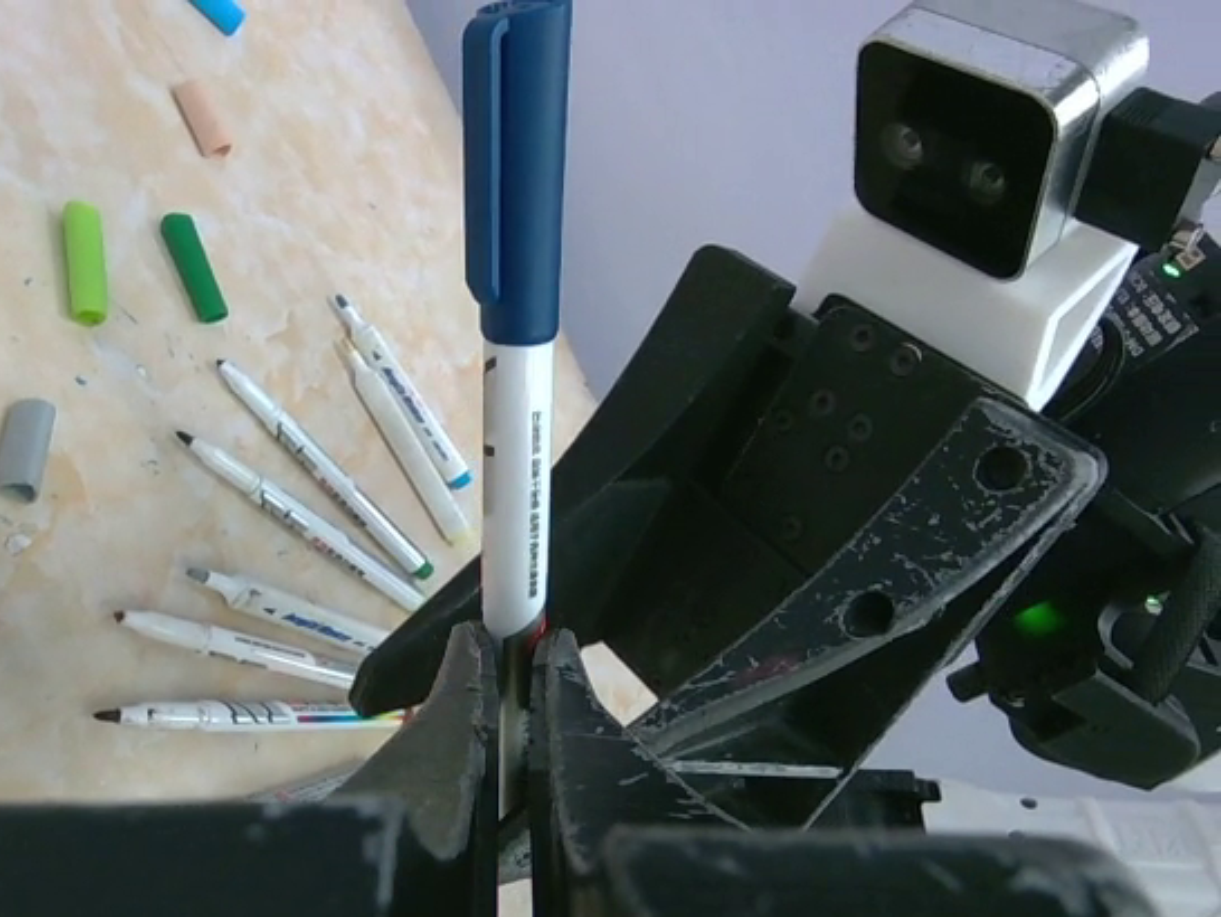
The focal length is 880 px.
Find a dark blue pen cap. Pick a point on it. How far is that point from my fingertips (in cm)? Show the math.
Where the fingertips would meet: at (522, 651), depth ≈ 14.9 cm
Dark blue pen cap: at (517, 43), depth ≈ 9.9 cm
Ahead = object depth − fingertip depth = 9.9 − 14.9 = -5.0 cm
Right of the fingertips ≈ -0.1 cm
Down from the fingertips ≈ -7.6 cm
Distance = √(ahead² + right² + down²) = √((-5.0)² + (-0.1)² + (-7.6)²) = 9.1 cm
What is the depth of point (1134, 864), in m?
0.362
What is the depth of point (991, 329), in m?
0.167
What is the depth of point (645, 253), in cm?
64.5
